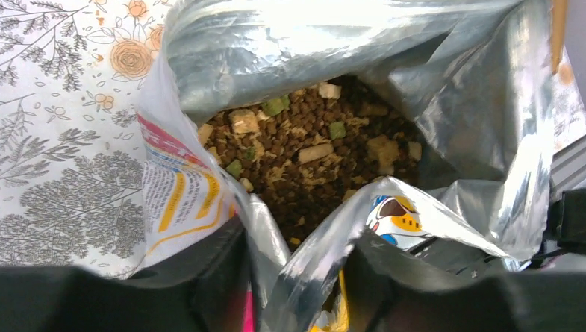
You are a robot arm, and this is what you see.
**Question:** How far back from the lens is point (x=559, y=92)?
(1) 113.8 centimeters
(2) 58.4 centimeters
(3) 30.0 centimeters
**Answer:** 2

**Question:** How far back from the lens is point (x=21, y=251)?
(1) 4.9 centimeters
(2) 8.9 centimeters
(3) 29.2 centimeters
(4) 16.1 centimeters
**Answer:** 3

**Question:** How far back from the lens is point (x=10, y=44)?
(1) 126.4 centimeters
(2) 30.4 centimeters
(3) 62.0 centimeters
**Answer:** 2

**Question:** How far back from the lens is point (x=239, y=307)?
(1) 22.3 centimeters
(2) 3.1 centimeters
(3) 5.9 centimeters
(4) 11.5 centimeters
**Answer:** 4

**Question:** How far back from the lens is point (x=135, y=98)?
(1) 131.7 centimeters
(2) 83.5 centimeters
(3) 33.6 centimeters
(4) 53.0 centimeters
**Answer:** 3

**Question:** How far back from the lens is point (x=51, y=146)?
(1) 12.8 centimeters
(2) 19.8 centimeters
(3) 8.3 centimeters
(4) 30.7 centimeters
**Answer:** 4

